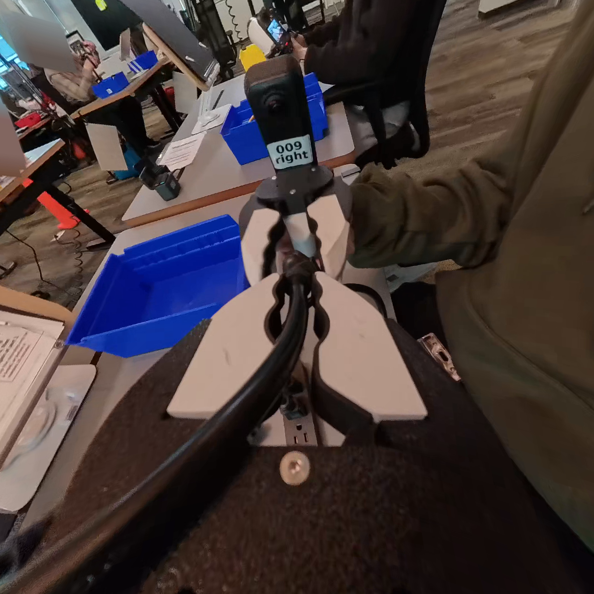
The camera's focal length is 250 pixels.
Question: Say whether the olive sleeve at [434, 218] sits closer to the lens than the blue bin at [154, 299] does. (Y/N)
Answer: Y

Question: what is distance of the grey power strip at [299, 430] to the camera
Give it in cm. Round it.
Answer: 31cm

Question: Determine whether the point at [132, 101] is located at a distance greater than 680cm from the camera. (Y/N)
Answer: N

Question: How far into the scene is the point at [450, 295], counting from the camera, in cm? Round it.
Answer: 36cm

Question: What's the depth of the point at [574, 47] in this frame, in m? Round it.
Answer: 0.22m

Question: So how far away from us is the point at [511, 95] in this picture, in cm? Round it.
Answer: 177cm

